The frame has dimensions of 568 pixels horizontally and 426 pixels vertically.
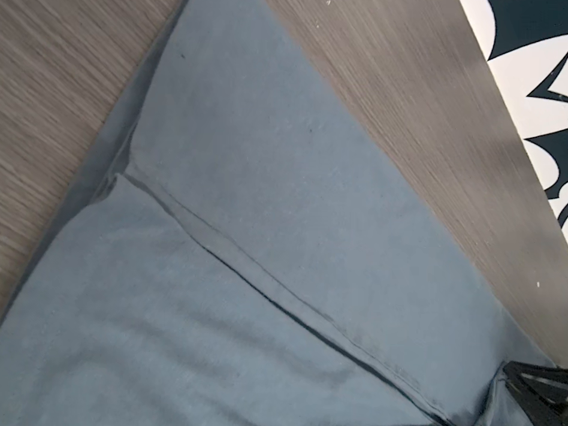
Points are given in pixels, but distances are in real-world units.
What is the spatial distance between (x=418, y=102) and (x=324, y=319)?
0.201 m

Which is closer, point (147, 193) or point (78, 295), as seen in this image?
point (78, 295)

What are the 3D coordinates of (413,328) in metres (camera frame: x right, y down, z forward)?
(0.104, 0.090, 0.335)

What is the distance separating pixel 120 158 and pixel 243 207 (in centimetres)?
7.2

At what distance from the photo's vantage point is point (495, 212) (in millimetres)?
461

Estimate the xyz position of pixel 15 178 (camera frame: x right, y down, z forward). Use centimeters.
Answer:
(-10.8, -1.3, 15.2)

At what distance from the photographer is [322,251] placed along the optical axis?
0.268 m

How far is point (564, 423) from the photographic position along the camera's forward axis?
35.3 cm

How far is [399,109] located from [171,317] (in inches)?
9.65

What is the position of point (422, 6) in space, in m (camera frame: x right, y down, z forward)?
(0.116, -0.164, 0.376)

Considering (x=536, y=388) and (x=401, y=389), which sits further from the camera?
(x=536, y=388)

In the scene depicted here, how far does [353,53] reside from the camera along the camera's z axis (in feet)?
1.004

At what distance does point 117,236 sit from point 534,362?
535mm

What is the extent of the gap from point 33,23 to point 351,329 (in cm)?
24.3

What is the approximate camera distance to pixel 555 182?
600 mm

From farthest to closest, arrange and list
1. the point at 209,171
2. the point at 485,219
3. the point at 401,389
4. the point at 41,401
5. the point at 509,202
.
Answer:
the point at 509,202 → the point at 485,219 → the point at 401,389 → the point at 209,171 → the point at 41,401

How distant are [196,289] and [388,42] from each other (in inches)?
9.59

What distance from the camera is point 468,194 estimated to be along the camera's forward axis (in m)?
0.419

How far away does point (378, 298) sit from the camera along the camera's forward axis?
0.304 m

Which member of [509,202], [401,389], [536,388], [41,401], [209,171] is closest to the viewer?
[41,401]

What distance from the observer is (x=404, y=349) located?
0.325 metres

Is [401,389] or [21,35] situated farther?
[401,389]

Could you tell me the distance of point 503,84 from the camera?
1.699 feet
